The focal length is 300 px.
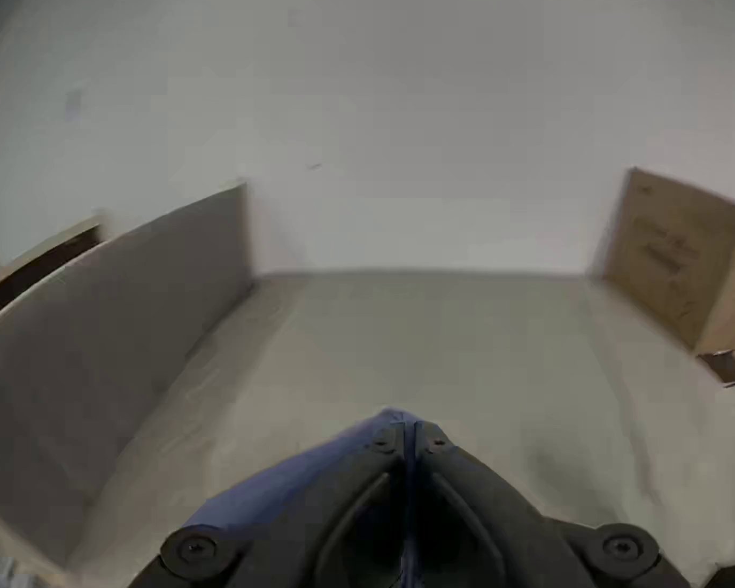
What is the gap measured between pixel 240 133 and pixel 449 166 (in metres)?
0.789

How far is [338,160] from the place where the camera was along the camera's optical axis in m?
1.020

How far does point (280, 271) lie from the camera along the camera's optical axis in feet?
4.052

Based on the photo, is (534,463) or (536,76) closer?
(534,463)

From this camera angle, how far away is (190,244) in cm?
75.9

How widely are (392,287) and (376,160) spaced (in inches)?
17.89

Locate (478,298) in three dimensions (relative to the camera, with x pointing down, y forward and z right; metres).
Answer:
(0.012, 0.961, 0.367)

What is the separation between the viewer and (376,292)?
1.040 meters

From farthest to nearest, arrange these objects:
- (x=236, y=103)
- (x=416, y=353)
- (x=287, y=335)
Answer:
(x=236, y=103) → (x=287, y=335) → (x=416, y=353)

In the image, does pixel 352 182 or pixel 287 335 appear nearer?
pixel 287 335

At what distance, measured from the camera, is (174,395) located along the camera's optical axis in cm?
62.2

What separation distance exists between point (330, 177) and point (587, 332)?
1.005 m

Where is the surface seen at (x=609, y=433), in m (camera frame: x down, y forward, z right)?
(0.282, 0.430, 0.474)

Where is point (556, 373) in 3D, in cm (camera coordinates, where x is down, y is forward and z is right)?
(19.1, 61.0, 44.4)

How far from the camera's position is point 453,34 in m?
0.761

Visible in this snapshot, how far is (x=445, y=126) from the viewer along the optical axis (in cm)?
92.7

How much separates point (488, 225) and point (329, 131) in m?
0.681

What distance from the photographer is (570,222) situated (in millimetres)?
1022

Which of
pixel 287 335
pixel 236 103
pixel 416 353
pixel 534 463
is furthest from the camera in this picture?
pixel 236 103

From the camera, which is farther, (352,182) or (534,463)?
(352,182)

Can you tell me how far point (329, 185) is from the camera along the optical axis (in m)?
1.066

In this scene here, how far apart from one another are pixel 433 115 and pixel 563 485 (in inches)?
42.96

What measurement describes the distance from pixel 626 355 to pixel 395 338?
66.6cm
